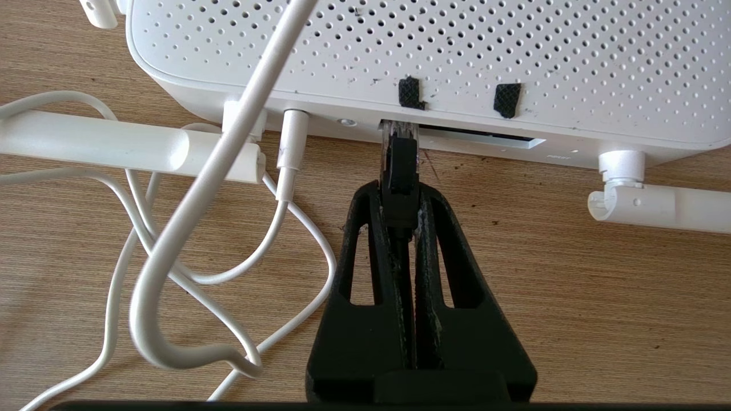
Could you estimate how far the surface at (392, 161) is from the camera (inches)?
Estimated at 4.6 in.
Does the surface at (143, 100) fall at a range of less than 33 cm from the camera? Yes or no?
Yes
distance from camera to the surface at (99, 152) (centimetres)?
Its depth is about 11.8 cm.
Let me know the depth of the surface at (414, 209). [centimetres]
That's 11.3 cm.
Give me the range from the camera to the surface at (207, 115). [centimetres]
Looks like 13.9 cm.
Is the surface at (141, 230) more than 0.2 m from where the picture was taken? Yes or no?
No
